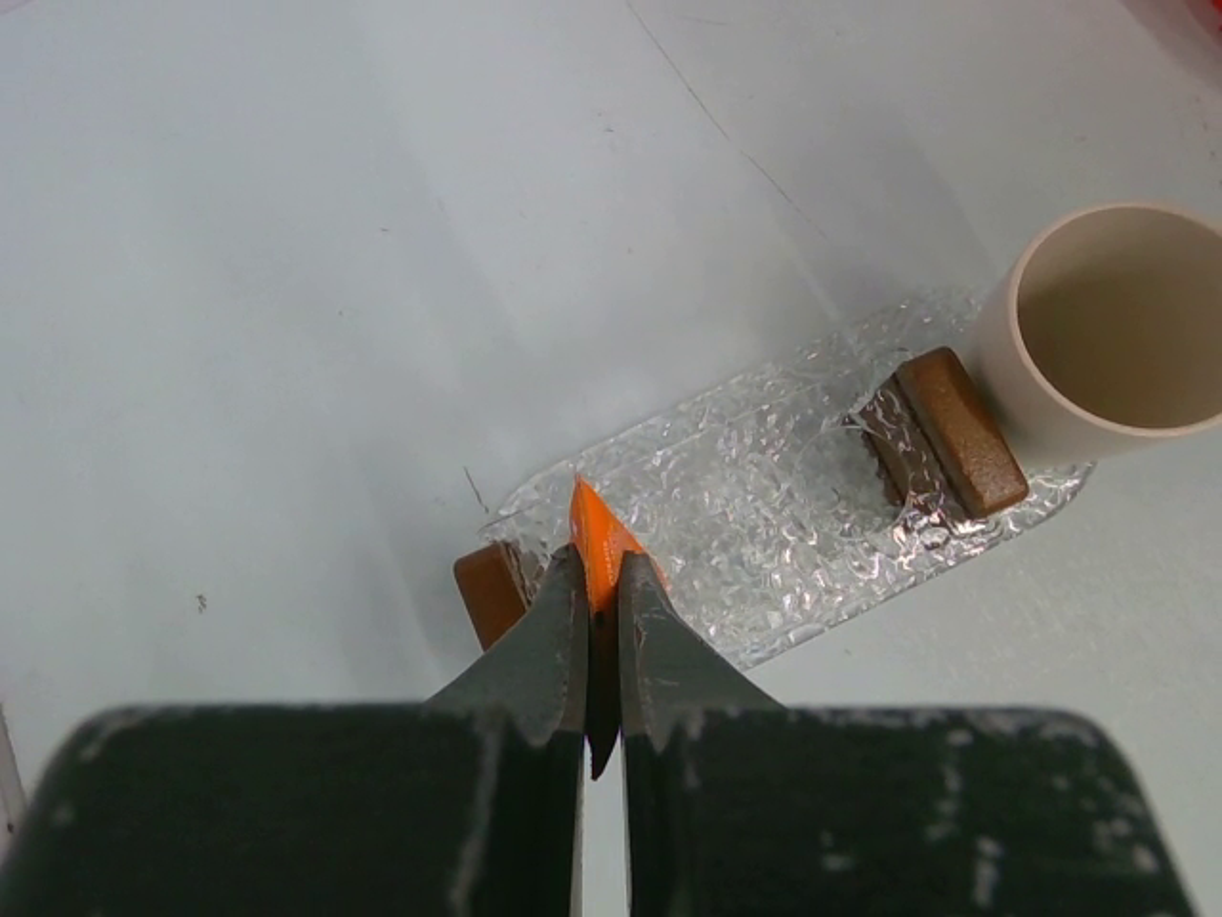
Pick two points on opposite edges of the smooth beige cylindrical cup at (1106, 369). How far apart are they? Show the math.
Actual size ≈ 7.8 cm
Edge pixels: (1077, 215), (1122, 453)
Apparent size = √((1122 − 1077)² + (453 − 215)²) = 242 px
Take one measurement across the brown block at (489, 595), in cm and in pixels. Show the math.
Actual size ≈ 2.1 cm
Edge pixels: (466, 605), (523, 583)
Apparent size = √((523 − 466)² + (605 − 583)²) = 61 px
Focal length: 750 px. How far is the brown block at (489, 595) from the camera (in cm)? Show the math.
Distance from the camera = focal length × actual size ÷ apparent size = 750 × 2.1 ÷ 61 = 25.8 cm
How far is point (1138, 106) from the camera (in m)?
0.358
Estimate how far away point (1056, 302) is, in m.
0.283
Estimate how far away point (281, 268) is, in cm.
37.7
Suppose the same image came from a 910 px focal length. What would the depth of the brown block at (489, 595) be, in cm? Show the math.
Distance from the camera = focal length × actual size ÷ apparent size = 910 × 2.1 ÷ 61 = 31.3 cm
